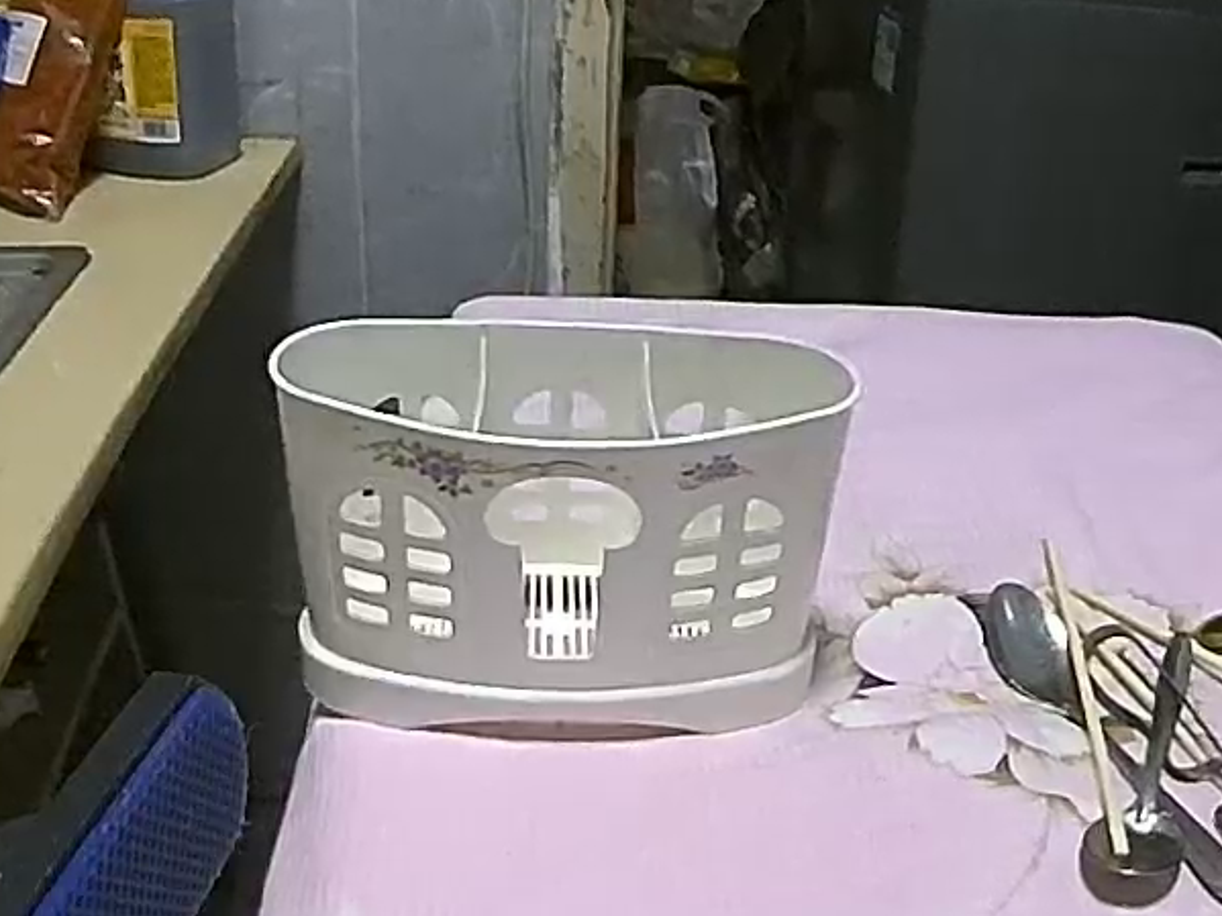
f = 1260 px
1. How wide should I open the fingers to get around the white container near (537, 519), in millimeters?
From the image, the width of the white container near (537, 519) is estimated at 173mm.
